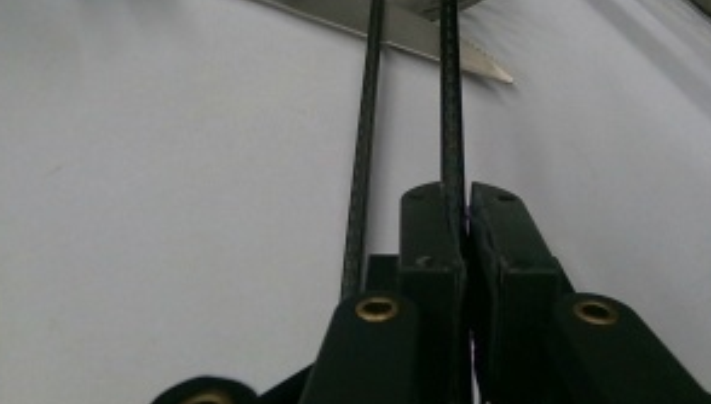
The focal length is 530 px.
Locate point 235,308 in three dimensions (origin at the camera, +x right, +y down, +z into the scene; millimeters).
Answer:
(-34, 31, 156)

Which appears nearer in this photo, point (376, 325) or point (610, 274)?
point (376, 325)

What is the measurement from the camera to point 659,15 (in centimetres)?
18.2

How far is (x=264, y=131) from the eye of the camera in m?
0.187

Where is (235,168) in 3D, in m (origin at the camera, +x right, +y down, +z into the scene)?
(-0.040, -0.012, 0.181)

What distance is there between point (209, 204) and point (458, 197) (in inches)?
4.02

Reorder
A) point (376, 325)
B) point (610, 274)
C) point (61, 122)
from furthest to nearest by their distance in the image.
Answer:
point (61, 122) → point (610, 274) → point (376, 325)

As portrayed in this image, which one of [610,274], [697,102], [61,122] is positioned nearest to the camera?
[610,274]

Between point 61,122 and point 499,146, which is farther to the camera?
point 61,122

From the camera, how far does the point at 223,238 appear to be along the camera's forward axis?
16.9cm

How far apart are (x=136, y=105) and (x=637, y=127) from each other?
0.586 feet

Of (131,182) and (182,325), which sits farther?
(131,182)

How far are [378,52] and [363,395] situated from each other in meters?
0.155

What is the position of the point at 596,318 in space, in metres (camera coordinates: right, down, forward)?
(0.032, 0.015, 0.067)

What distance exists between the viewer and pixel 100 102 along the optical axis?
0.208m

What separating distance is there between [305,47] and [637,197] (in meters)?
0.131

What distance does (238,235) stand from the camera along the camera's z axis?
0.168 metres

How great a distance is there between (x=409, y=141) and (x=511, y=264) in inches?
4.24

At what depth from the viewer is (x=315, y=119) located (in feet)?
0.610

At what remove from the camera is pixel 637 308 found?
13.5 centimetres

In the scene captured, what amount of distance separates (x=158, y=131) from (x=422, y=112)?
0.312 ft

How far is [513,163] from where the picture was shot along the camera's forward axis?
16.3cm

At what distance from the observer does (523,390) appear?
73mm
